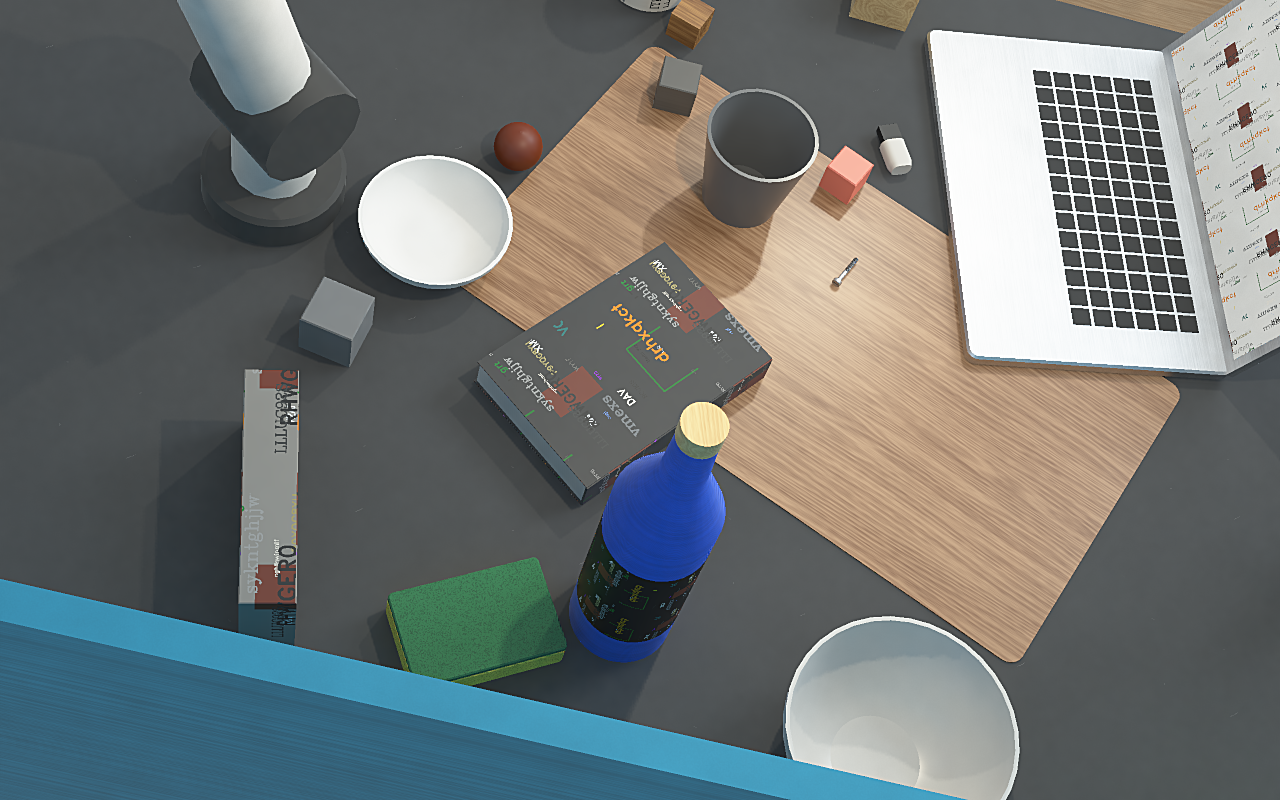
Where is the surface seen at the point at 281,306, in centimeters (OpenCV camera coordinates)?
(-27.6, -7.2, 146.7)

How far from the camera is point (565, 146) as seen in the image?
1.58 m

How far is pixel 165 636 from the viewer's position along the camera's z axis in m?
0.90

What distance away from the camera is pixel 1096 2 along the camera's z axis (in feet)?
8.92

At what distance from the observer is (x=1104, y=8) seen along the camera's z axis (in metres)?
2.72

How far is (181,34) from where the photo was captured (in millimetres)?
1572

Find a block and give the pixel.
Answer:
(677, 86)

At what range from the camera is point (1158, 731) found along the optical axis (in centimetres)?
142.8

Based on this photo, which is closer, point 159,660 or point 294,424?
point 159,660

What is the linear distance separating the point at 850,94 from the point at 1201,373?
0.38m

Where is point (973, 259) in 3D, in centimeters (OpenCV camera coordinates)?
(27.8, -11.7, 158.9)

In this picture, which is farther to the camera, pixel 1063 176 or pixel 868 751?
pixel 1063 176

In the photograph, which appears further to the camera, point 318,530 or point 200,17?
point 318,530

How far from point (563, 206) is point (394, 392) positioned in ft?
0.73

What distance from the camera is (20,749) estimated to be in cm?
106.2

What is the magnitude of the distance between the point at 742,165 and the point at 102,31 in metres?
0.54

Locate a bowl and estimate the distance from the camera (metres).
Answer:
(435, 222), 1.522 metres

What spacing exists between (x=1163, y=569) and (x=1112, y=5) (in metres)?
1.44

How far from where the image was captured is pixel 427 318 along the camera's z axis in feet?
4.87
